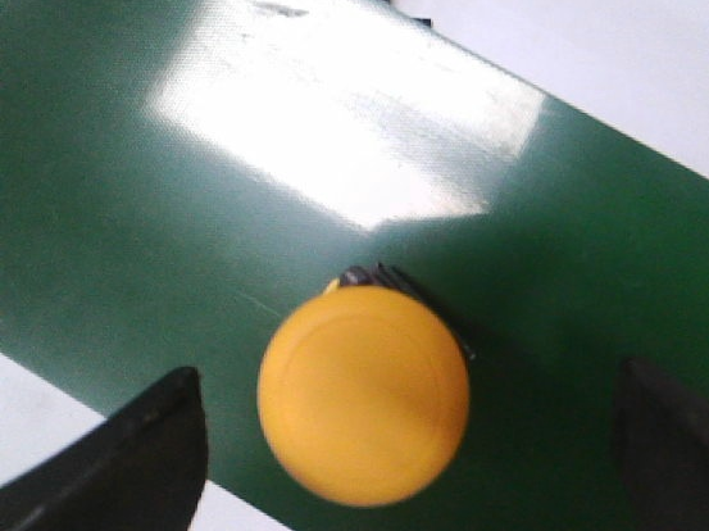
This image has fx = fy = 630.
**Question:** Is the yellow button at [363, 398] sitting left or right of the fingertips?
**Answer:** Left, judging by the image.

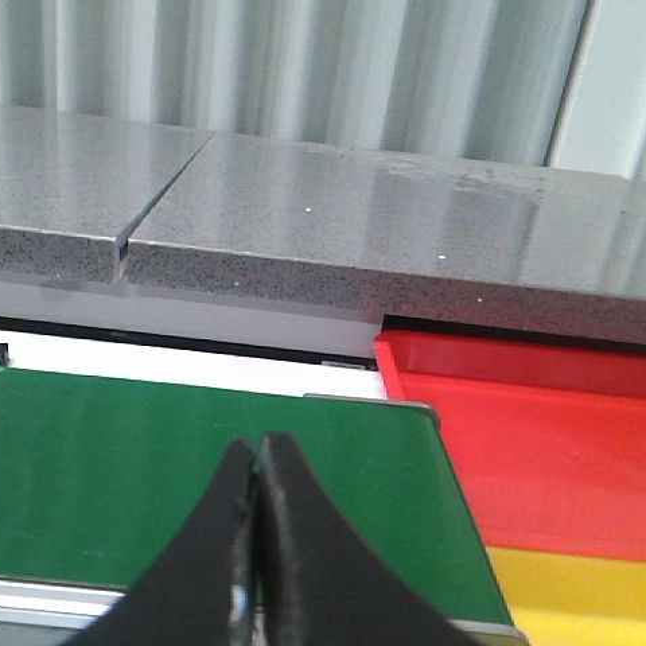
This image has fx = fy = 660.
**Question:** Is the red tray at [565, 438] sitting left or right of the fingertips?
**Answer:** Right, judging by the image.

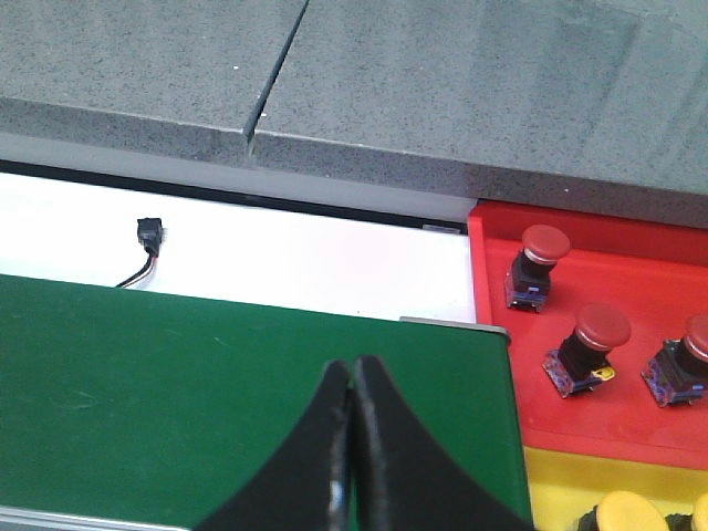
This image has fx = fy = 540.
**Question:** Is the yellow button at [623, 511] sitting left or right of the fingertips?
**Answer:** Right, judging by the image.

